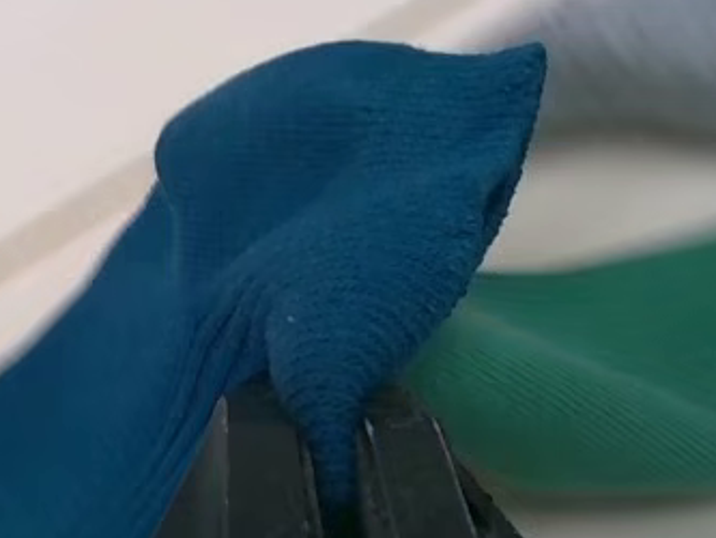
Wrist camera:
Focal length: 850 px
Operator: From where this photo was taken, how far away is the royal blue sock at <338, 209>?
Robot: 10.8 cm
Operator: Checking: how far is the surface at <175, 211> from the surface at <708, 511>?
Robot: 10.0 cm
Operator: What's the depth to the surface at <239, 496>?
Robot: 6.6 cm
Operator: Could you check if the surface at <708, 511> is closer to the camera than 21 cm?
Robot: Yes
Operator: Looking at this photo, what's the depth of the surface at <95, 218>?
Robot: 21.7 cm
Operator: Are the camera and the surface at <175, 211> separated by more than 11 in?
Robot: No
